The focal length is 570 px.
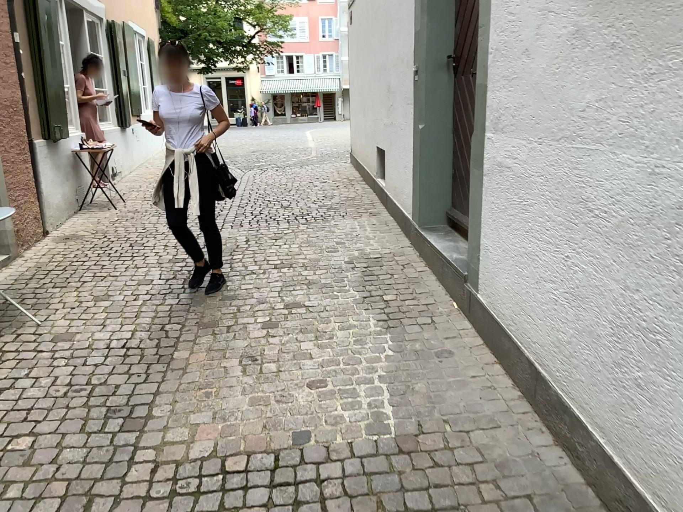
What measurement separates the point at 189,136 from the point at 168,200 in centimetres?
45

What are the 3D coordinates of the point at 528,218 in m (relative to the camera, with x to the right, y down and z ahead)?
(0.80, -0.16, 2.38)

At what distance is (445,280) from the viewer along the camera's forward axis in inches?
145

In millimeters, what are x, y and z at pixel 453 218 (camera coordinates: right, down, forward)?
(897, -287, 4332)

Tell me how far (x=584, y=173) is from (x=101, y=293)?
320cm

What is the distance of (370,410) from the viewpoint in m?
2.44

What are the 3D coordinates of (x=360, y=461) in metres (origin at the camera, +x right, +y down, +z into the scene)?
(0.09, 0.77, 2.13)

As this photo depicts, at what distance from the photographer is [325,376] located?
2.73 meters

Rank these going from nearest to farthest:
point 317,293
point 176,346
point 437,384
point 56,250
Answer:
point 437,384 → point 176,346 → point 317,293 → point 56,250

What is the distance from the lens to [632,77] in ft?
5.29

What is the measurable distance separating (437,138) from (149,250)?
2578 mm

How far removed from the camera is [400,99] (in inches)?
196

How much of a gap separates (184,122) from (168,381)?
173 centimetres

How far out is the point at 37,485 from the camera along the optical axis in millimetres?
2070

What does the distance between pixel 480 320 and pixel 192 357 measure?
5.01 ft

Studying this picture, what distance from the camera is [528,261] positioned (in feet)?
7.87

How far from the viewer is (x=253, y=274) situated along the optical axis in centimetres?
417

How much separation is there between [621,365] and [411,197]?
10.7ft

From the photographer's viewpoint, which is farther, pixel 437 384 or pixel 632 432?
pixel 437 384

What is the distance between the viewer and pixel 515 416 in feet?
7.72

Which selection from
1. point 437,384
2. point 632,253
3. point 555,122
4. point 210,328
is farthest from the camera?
point 210,328

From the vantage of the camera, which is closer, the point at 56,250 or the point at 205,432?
the point at 205,432

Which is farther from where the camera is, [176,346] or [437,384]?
[176,346]
